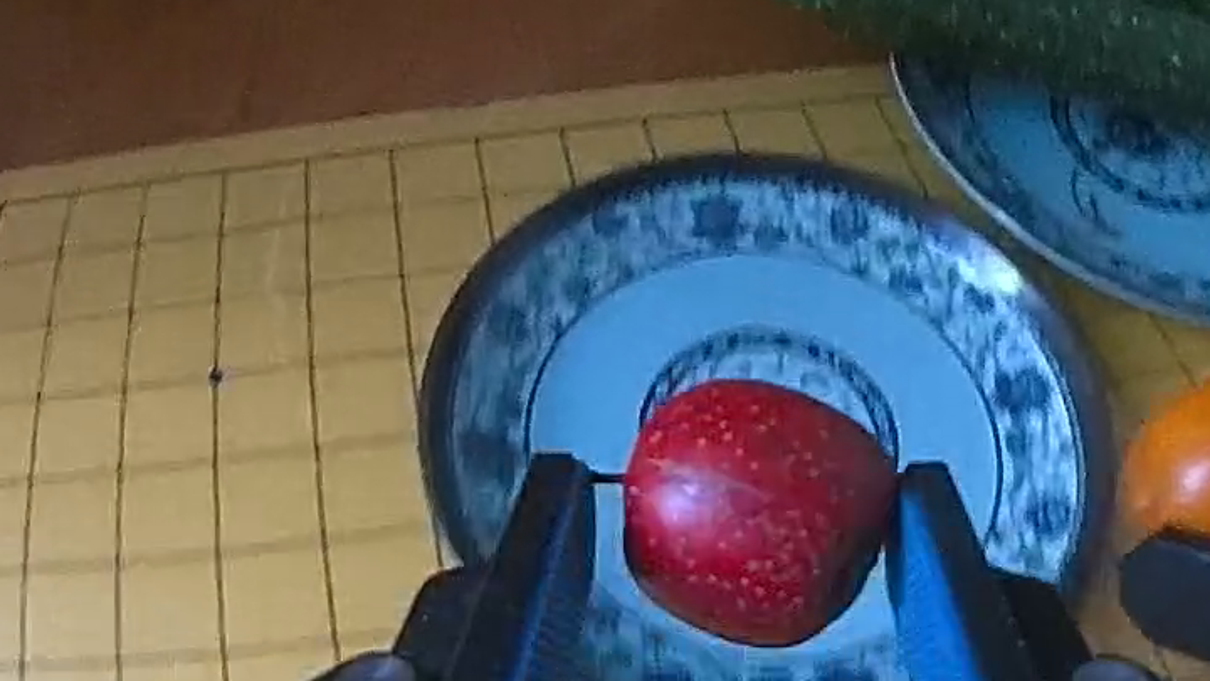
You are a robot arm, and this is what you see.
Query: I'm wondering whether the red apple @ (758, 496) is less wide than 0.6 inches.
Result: No
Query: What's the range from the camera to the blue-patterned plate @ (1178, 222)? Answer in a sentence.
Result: It's about 11.2 inches away.
